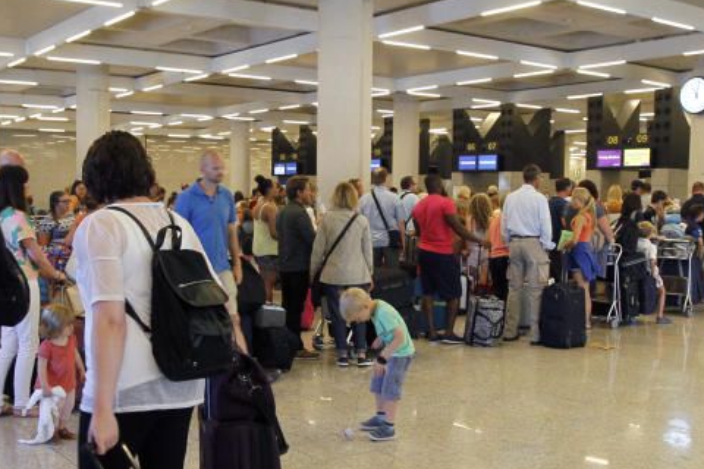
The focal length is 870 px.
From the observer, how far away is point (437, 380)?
7065 mm

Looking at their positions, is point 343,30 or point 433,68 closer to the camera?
point 343,30

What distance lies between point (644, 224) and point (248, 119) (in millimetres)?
20912

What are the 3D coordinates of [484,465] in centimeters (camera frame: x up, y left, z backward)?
(-127, -73, -476)

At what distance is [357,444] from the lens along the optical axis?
5114mm

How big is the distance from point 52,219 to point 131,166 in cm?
728

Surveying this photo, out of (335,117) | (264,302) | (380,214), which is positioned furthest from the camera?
(335,117)

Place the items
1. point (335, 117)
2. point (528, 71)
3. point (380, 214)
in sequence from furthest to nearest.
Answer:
point (528, 71)
point (335, 117)
point (380, 214)

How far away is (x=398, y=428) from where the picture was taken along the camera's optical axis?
5494mm

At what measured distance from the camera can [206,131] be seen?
39047 millimetres

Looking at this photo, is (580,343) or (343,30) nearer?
(580,343)

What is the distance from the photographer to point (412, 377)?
715cm

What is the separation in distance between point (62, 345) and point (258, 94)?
21.9m

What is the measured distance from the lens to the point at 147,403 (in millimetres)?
2561

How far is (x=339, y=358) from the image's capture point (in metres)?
7.68

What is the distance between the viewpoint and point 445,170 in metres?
28.0

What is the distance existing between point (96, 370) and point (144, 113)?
29.4 m

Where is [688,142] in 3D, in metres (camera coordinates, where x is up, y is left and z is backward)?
(2.10, -7.80, -20.66)

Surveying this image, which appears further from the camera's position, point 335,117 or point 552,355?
point 335,117

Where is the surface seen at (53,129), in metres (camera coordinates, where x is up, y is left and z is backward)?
(4.67, 13.41, -39.21)

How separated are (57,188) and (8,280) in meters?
40.5

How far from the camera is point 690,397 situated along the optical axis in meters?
6.53

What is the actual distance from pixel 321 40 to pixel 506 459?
752 cm
